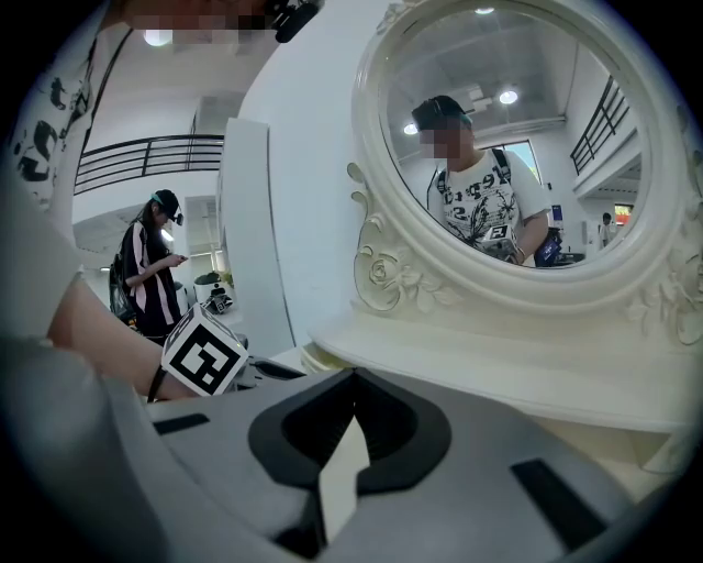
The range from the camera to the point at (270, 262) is 865 millimeters.
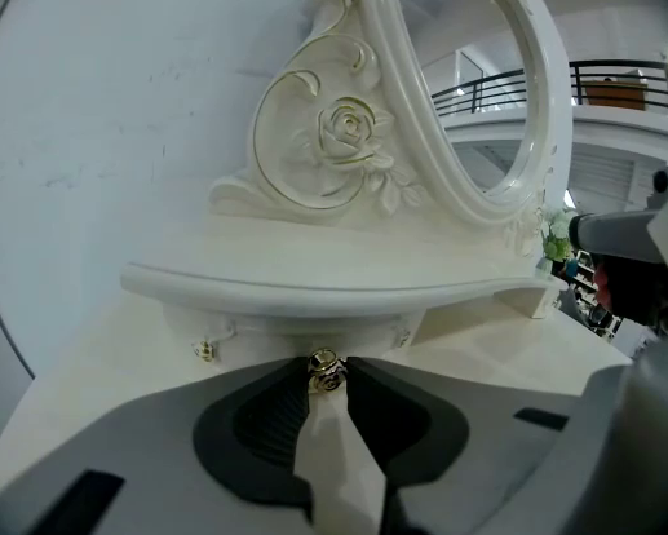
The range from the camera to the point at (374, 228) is 223 millimeters.
